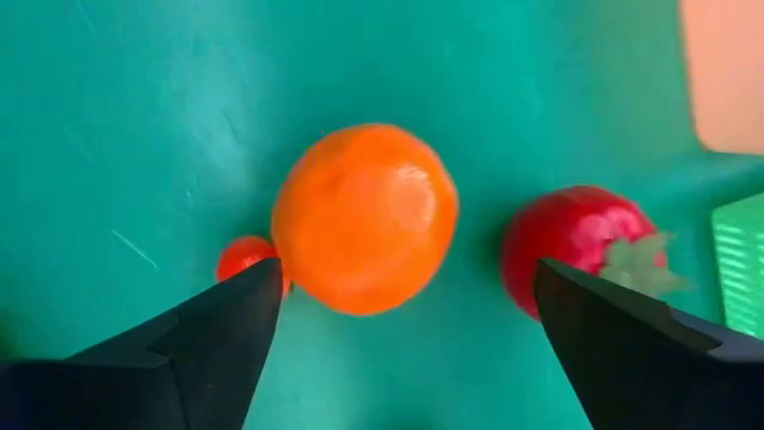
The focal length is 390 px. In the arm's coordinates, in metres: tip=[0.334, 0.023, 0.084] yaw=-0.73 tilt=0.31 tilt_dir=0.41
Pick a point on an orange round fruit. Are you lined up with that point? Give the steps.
Orange round fruit: pixel (367, 208)
Where the gripper would land: (399, 259)
Error right in the picture ≈ -0.012 m
Error up in the picture ≈ 0.018 m
Picture right, in the arm's axes = (cos(yaw), sin(yaw)) = (cos(-0.73), sin(-0.73)) = (0.745, -0.667)
Picture up, in the arm's axes = (-sin(yaw), cos(yaw)) = (0.667, 0.745)
Move = error right × picture right + error up × picture up = -0.012 × (0.745, -0.667) + 0.018 × (0.667, 0.745) = (0.003, 0.021) m
Target = tip + move = (0.334, 0.023) + (0.003, 0.021) = (0.337, 0.044) m
Distance to move = √(0.003² + 0.021²) = 0.021 m
Lined up (within 0.02 m)? 0.021 ≥ 0.02, so no
